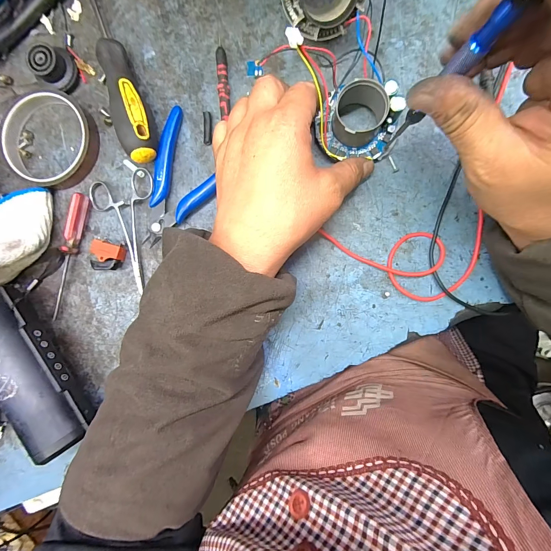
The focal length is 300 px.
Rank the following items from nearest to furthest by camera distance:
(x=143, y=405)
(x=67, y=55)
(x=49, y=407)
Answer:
1. (x=143, y=405)
2. (x=49, y=407)
3. (x=67, y=55)

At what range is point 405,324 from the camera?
261mm

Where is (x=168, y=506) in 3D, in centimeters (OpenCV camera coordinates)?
(-7.2, 15.6, 20.1)

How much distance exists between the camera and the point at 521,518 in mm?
155

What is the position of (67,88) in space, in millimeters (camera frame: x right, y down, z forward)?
(-194, -175, 279)

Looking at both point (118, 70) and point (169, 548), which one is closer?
point (169, 548)

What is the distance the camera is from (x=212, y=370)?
0.193m

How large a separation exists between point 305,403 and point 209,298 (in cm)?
22.5

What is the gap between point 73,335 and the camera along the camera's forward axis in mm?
290

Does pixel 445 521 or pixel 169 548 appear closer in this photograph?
pixel 445 521

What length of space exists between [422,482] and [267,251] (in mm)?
175

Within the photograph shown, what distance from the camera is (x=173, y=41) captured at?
0.912 feet

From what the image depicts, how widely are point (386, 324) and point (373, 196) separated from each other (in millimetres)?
113

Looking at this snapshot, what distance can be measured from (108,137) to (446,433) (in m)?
0.386

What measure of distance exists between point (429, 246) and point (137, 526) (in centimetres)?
30.0

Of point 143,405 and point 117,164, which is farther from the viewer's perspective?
point 117,164

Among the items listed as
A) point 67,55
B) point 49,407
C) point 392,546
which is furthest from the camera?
point 67,55

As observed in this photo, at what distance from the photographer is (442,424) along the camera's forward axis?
23.5 cm

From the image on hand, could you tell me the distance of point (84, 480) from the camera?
0.203 m

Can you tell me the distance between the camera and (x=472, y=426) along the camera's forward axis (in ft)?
0.740

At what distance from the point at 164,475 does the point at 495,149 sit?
27.6cm

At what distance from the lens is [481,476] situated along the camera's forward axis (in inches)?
7.26

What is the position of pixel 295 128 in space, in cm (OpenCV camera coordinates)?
(1.3, -9.4, 19.0)
